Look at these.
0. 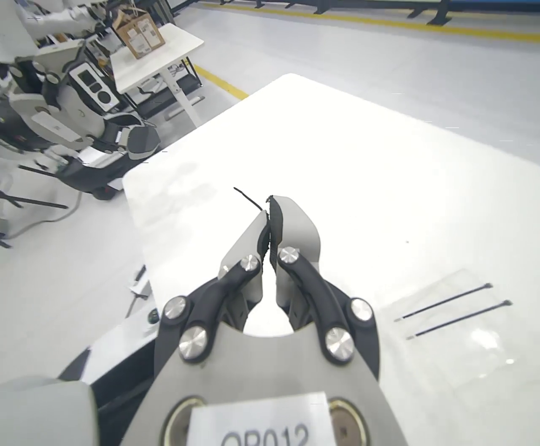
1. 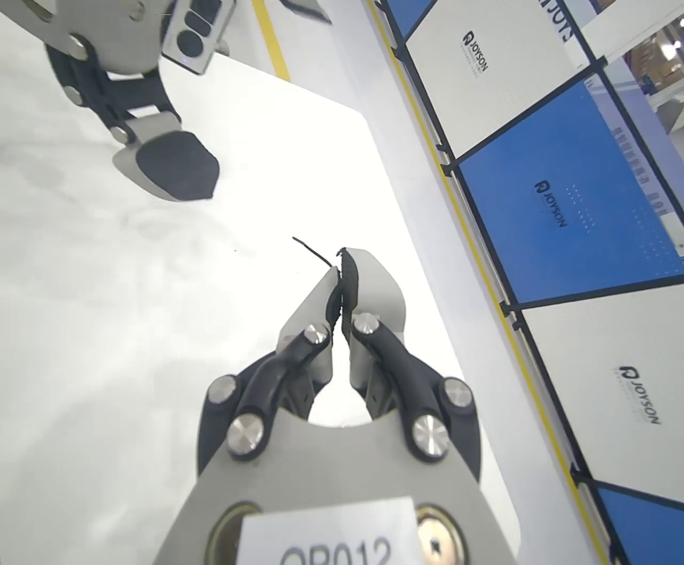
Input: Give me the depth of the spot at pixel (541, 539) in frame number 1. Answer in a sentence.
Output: The scene depth at the spot at pixel (541, 539) in frame number 1 is 1406 mm.
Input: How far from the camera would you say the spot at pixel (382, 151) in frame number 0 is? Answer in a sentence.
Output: The spot at pixel (382, 151) in frame number 0 has a depth from the camera of 352 mm.
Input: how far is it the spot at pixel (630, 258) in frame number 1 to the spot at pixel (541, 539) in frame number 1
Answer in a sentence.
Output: The spot at pixel (630, 258) in frame number 1 and the spot at pixel (541, 539) in frame number 1 are 1801 mm apart.
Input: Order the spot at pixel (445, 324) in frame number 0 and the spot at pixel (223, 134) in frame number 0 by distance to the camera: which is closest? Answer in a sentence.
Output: Comparing the spot at pixel (445, 324) in frame number 0 with the spot at pixel (223, 134) in frame number 0, the nearer to the camera is the spot at pixel (445, 324) in frame number 0.
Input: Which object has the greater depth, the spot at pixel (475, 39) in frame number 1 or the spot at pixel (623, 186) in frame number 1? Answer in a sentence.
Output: Of the spot at pixel (475, 39) in frame number 1 and the spot at pixel (623, 186) in frame number 1, the more distant from the viewpoint is the spot at pixel (475, 39) in frame number 1.
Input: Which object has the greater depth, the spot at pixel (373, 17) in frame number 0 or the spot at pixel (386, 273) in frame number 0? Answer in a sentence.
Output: Of the two, the spot at pixel (373, 17) in frame number 0 and the spot at pixel (386, 273) in frame number 0, the farther is the spot at pixel (373, 17) in frame number 0.
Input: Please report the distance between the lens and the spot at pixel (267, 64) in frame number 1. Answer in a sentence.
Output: The image puts the spot at pixel (267, 64) in frame number 1 at a depth of 1376 mm.
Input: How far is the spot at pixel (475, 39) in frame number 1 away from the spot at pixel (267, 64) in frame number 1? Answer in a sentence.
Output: The real-world distance between the spot at pixel (475, 39) in frame number 1 and the spot at pixel (267, 64) in frame number 1 is approximately 1837 mm.
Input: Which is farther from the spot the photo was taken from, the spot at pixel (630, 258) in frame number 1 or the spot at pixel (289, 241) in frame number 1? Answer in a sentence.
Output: Of the spot at pixel (630, 258) in frame number 1 and the spot at pixel (289, 241) in frame number 1, the camera is farther from the spot at pixel (630, 258) in frame number 1.
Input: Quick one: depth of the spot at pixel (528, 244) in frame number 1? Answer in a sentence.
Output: The scene depth at the spot at pixel (528, 244) in frame number 1 is 1942 mm.
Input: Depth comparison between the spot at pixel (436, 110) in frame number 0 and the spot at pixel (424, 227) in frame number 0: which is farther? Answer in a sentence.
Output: Between the spot at pixel (436, 110) in frame number 0 and the spot at pixel (424, 227) in frame number 0, the object deeper in the scene is the spot at pixel (436, 110) in frame number 0.
